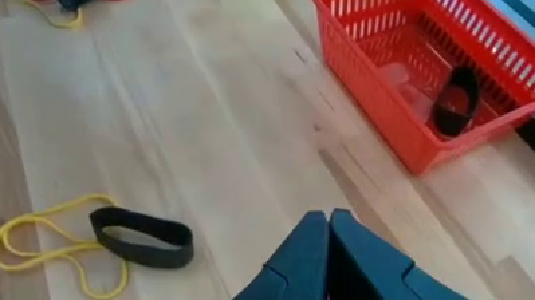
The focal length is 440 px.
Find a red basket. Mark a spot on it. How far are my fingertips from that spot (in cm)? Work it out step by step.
Where the fingertips would meet: pixel (332, 228), depth ≈ 10.9 cm
Red basket: pixel (390, 12), depth ≈ 34.7 cm
Forward = object depth - fingertip depth = 34.7 - 10.9 = 23.8 cm
Right of the fingertips ≈ 7.0 cm
Down from the fingertips ≈ -13.2 cm
Distance = √(forward² + right² + down²) = √(23.8² + 7.0² + (-13.2)²) = 28.1 cm
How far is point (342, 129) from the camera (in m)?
0.307
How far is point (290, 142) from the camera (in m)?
0.299
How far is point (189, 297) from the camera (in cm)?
23.8
